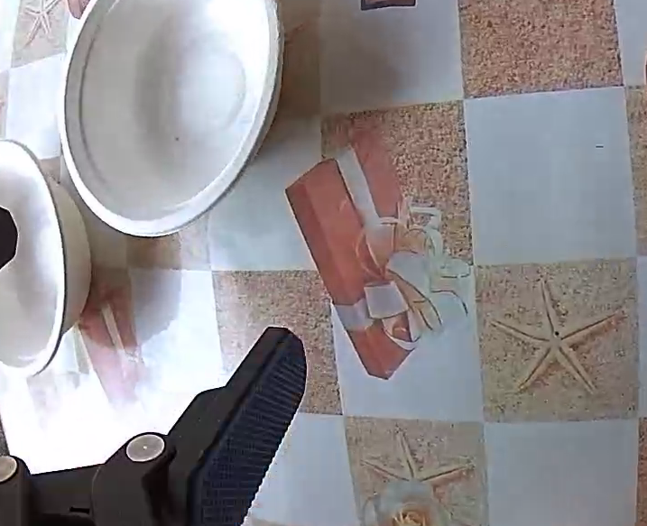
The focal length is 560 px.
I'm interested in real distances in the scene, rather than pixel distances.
How far would I have to move to get from pixel (606, 517) to pixel (320, 255) in a straight line? About 143 millimeters.
How far would I have to move to get from pixel (512, 122) to pixel (498, 77) in a straight line? About 16 millimeters.
How far would I have to move to get from pixel (393, 172) to pixel (62, 53) in a straight line? About 210 millimeters.
the depth at pixel (606, 517)? About 168 millimeters.
What's the distance from my viewpoint to pixel (320, 255)? About 207 millimeters.
Pixel (393, 172) or pixel (62, 53): which one is nearer the camera? Pixel (393, 172).
